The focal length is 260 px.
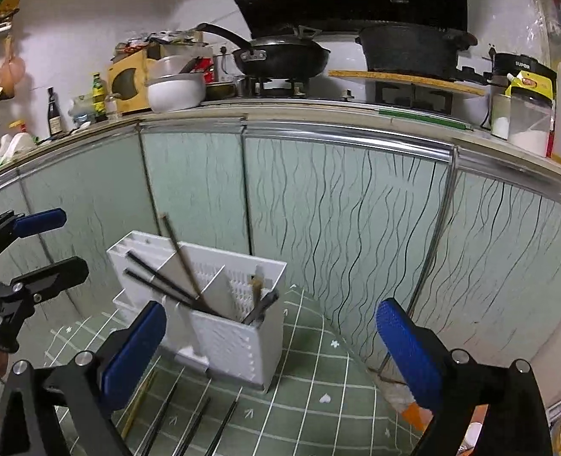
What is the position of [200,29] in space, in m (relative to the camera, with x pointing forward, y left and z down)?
(0.458, 0.180, -0.462)

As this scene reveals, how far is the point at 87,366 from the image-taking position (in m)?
0.057

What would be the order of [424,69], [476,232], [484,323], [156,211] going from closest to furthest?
[476,232], [484,323], [424,69], [156,211]

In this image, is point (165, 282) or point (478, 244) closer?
point (165, 282)

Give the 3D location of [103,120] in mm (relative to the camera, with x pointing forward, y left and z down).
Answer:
(1013, 879, -547)

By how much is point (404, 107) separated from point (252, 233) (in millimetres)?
518

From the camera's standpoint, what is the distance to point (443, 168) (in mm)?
388

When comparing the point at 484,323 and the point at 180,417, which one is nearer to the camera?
the point at 180,417

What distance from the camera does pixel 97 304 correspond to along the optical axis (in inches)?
29.95

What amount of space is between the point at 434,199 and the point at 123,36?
1.587m

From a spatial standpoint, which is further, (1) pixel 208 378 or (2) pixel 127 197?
(2) pixel 127 197

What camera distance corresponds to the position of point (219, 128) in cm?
59.8

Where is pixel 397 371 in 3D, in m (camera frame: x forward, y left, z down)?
(0.652, -0.359, 0.431)

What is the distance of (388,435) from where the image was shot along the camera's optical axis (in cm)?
24.2

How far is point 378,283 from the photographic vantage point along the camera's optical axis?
0.559 meters

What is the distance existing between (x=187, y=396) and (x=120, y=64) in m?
1.349

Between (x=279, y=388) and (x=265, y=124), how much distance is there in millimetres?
501

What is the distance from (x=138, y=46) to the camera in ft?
2.679

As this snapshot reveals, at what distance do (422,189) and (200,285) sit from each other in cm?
40.7

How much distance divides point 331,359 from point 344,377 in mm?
38

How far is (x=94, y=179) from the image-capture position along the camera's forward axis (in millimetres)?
671

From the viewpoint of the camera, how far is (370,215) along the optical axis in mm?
505

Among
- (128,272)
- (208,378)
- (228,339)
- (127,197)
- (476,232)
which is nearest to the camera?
(128,272)
